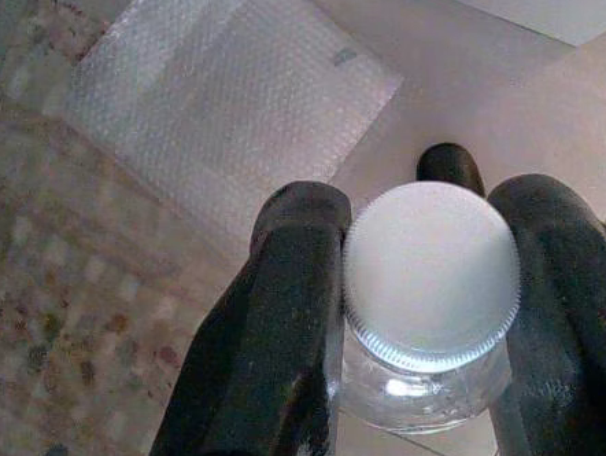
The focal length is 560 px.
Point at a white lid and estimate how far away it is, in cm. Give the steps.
Location: (431, 274)
Opposite edges: (431, 181), (431, 371)
Span in pixels = 371 − 181 = 190 px
Physical span ≈ 2.9 cm
Depth = focal length × physical span / span in pixels = 560 × 2.9 / 190 = 8.5 cm
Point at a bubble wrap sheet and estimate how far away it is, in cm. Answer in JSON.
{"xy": [226, 94], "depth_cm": 63.4}
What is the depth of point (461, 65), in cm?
61.3
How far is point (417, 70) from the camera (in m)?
0.615
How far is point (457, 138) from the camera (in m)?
0.620
